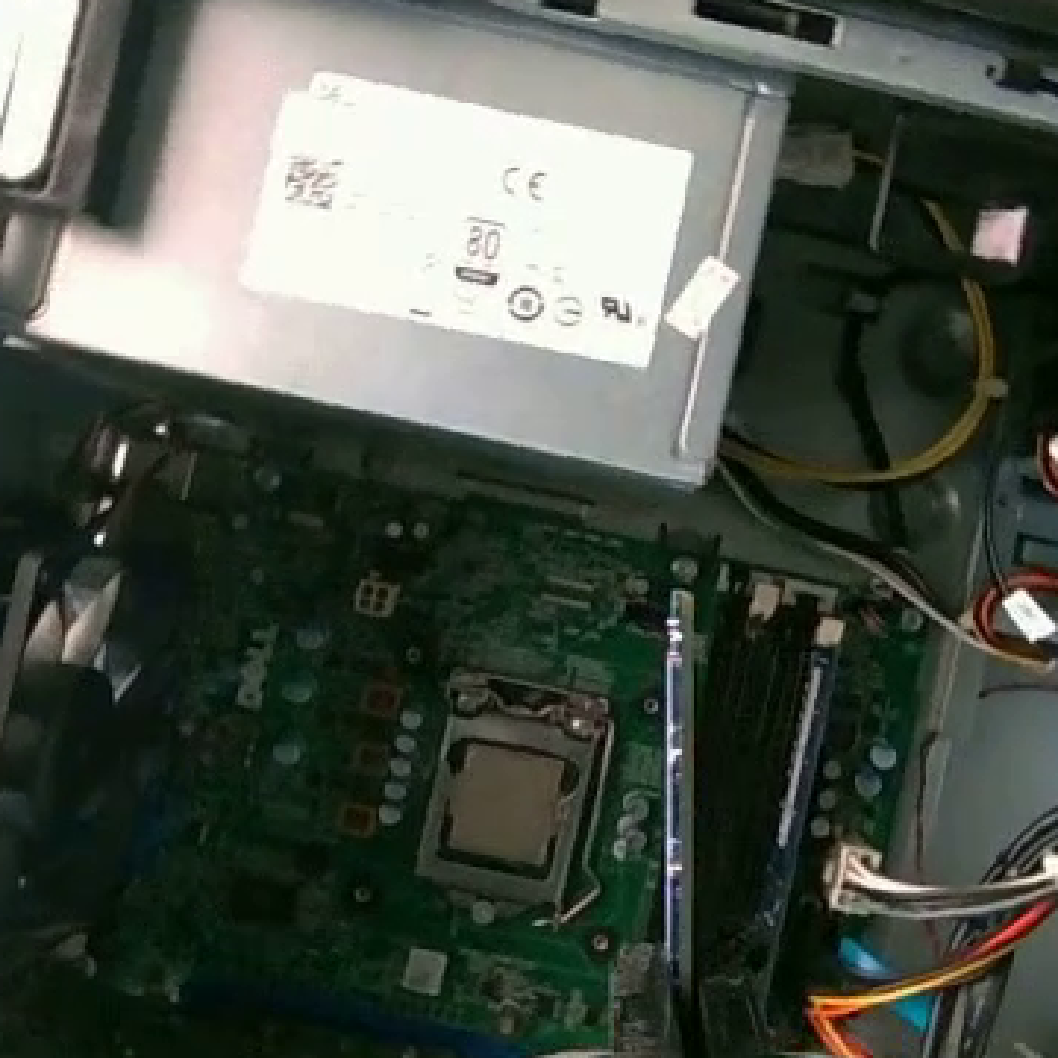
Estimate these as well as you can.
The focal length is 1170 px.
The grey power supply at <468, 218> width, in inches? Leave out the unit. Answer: 3.2
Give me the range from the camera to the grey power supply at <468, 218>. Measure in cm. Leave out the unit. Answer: 22.1
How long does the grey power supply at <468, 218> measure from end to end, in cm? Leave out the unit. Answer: 11.9
